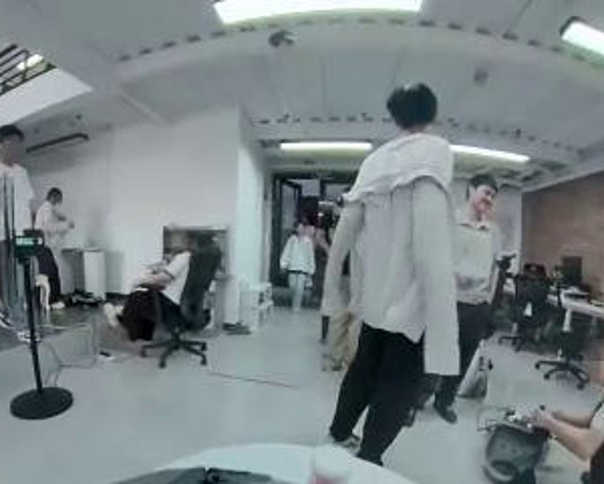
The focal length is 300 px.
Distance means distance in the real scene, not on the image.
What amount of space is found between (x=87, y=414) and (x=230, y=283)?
245.3cm

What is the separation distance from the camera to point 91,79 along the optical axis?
93.47 inches

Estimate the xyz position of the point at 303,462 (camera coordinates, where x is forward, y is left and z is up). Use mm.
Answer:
(419, -22, -351)

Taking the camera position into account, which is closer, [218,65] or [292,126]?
[218,65]

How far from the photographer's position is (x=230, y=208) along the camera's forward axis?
372.2 centimetres

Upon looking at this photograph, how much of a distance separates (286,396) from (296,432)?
18.45 inches

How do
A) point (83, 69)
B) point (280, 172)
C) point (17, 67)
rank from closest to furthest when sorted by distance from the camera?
point (83, 69), point (17, 67), point (280, 172)

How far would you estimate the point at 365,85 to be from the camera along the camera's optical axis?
3.475 metres

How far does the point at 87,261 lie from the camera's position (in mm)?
3395

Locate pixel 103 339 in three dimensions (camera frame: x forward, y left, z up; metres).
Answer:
(2.565, 2.031, -0.965)

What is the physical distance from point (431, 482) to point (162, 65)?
3642 mm

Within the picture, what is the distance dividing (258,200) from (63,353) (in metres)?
3.544

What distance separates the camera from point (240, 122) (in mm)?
3798

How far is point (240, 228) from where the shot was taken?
3.875 m

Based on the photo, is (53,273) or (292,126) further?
(292,126)

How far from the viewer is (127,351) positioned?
2.430m

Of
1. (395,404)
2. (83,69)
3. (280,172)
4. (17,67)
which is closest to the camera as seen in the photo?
(395,404)

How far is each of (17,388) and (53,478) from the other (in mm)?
1122

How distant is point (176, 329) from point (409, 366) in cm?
204.3

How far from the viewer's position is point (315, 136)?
4.548m

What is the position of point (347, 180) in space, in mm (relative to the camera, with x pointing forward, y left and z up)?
(5935, -847, 1135)

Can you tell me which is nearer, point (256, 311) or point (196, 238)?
point (196, 238)

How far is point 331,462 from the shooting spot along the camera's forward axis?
33.0 centimetres
